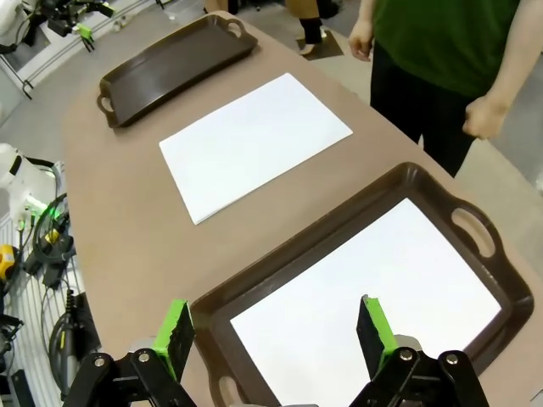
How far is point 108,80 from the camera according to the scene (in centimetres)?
72.9

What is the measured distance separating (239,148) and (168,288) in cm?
25.8

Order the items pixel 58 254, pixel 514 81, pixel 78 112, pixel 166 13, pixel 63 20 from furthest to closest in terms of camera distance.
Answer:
pixel 166 13, pixel 78 112, pixel 58 254, pixel 63 20, pixel 514 81

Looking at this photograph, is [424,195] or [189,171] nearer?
[424,195]

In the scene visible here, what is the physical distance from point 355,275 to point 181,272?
0.247m

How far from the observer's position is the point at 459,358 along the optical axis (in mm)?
80

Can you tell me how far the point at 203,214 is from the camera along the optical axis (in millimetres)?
469

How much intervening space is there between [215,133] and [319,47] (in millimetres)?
1791

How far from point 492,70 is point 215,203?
0.587 metres

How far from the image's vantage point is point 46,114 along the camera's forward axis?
2680 millimetres

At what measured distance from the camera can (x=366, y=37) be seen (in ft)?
2.293

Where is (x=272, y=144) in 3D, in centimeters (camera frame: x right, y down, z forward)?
(0.1, -11.4, 50.5)

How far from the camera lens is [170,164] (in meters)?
0.536

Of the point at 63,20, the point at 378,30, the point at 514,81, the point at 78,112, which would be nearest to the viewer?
the point at 514,81

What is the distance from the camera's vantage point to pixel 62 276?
0.646 metres

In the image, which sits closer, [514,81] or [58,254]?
[514,81]

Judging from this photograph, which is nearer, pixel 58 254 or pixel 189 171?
pixel 189 171

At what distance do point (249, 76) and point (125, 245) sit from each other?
0.421m

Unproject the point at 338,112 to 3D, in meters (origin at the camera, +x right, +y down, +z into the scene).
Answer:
(0.117, -0.177, 0.513)

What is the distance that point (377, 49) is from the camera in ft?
2.171

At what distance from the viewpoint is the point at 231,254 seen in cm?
42.9

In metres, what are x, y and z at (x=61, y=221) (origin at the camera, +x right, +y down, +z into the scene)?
(-0.589, 0.026, 0.715)

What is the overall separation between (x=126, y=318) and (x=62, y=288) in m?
0.376
